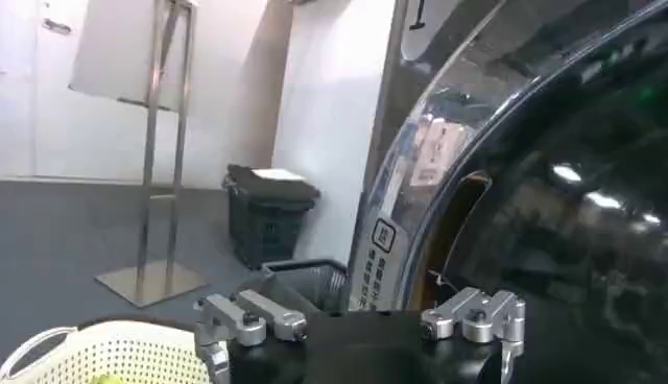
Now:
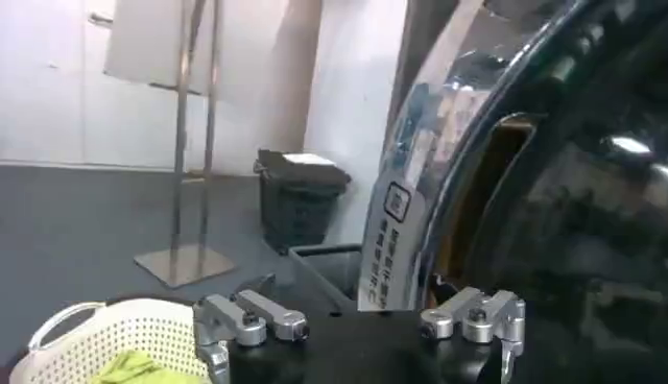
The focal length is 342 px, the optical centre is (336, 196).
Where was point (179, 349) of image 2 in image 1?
[155, 370]
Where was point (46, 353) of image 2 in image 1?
[16, 381]
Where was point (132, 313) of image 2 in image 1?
[105, 336]
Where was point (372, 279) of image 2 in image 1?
[361, 299]
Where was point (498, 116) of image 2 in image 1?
[468, 174]
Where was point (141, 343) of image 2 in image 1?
[113, 367]
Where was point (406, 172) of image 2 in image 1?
[391, 209]
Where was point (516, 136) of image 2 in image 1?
[477, 186]
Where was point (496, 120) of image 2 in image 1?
[467, 177]
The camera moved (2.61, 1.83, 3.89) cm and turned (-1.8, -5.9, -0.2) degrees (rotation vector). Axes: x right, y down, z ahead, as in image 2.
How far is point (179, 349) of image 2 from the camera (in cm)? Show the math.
Match in image 1: (155, 370)
Lens distortion: small
With the camera's turn undone = (155, 370) rotated by (1.8, 5.9, 0.2) degrees = (200, 348)
Parallax in x = 200 - 179 = 21 px
Pixels from centre = 200 - 336 = -136 px
Depth = (focal length · move right - pixels from centre · move ahead) / parallax = (342 · 2.61 - (-136) · 3.89) / 21 = (892.62 - (-529.04)) / 21 = 1421.66 / 21 = 67.7 cm
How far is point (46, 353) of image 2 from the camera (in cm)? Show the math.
Match in image 1: (16, 381)
Lens distortion: small
With the camera's turn undone = (16, 381) rotated by (1.8, 5.9, 0.2) degrees = (80, 352)
Parallax in x = 80 - 46 = 34 px
Pixels from centre = 80 - 336 = -256 px
Depth = (focal length · move right - pixels from centre · move ahead) / parallax = (342 · 2.61 - (-256) · 3.89) / 34 = (892.62 - (-995.84)) / 34 = 1888.46 / 34 = 55.5 cm
